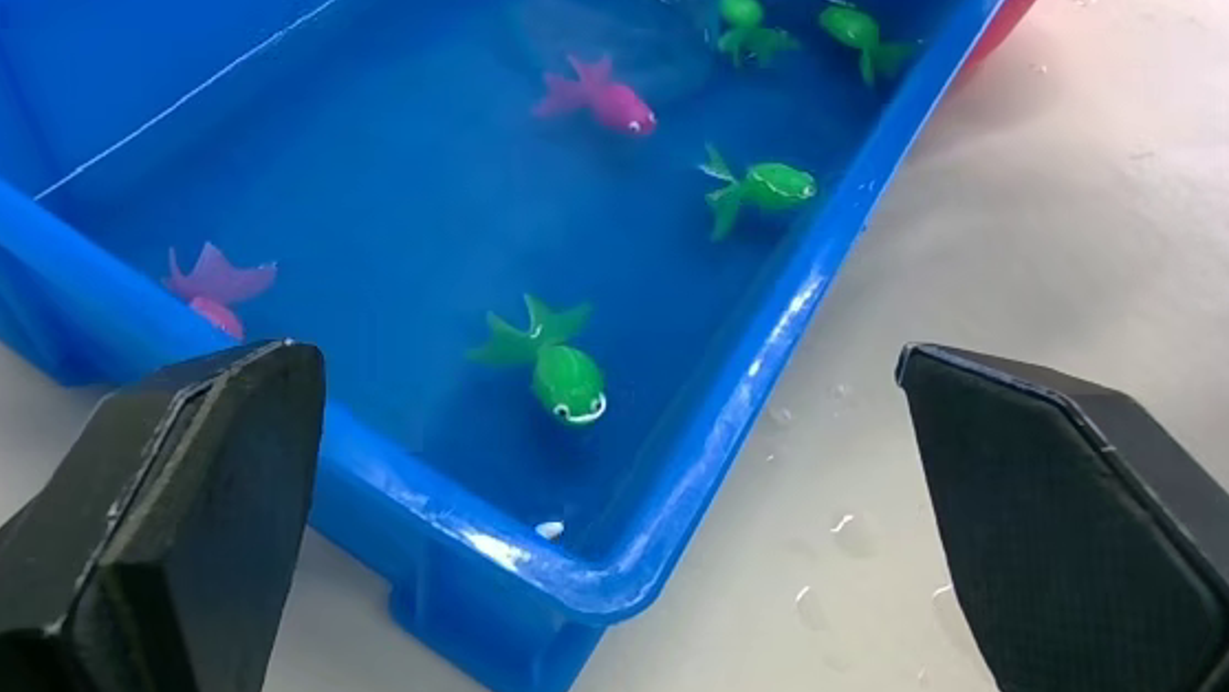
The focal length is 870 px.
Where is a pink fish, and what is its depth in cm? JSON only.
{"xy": [615, 102], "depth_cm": 28.5}
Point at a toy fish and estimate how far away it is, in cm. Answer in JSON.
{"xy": [747, 40], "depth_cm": 31.1}
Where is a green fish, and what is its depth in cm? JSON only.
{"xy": [567, 382], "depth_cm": 22.2}
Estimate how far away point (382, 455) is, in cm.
14.4
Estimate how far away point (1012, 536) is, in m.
0.078
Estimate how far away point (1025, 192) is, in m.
0.367
